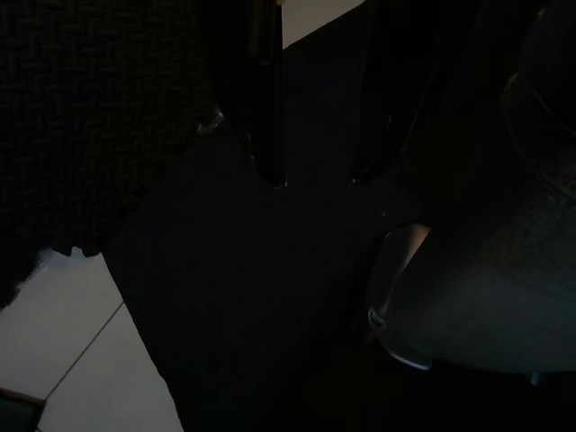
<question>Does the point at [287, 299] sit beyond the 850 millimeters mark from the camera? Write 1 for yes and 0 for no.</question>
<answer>0</answer>
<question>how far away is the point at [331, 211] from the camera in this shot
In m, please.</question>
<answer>I'd estimate 0.585 meters.</answer>
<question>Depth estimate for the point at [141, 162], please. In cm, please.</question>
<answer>It's roughly 60.9 centimeters from the lens.</answer>
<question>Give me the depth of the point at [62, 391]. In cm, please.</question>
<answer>The depth is 57.2 centimeters.</answer>
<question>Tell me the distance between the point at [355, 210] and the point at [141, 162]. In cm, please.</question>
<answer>That's roughly 37.2 centimeters.</answer>
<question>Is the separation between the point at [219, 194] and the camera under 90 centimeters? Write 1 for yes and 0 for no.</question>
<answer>1</answer>
